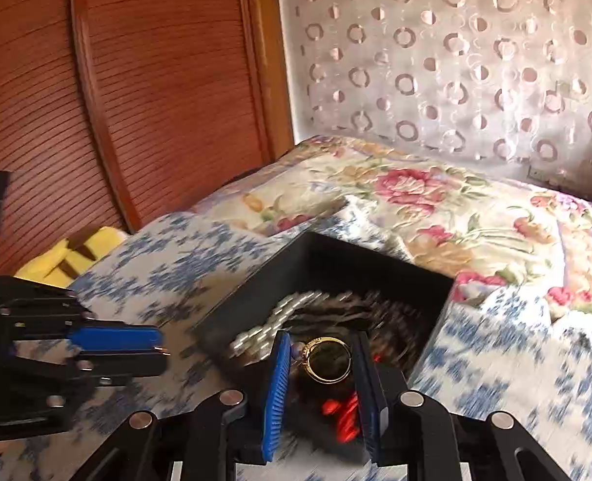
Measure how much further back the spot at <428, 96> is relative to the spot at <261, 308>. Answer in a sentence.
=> The spot at <428, 96> is farther by 139 centimetres.
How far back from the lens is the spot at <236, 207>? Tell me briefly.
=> Roughly 90 centimetres from the viewpoint.
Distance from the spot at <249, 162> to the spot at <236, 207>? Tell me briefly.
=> Just about 47 centimetres.
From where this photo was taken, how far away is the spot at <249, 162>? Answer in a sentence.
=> That's 130 centimetres.
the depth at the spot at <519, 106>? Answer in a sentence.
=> I'd say 129 centimetres.
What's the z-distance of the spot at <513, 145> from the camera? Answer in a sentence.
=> The spot at <513, 145> sits about 144 centimetres away.
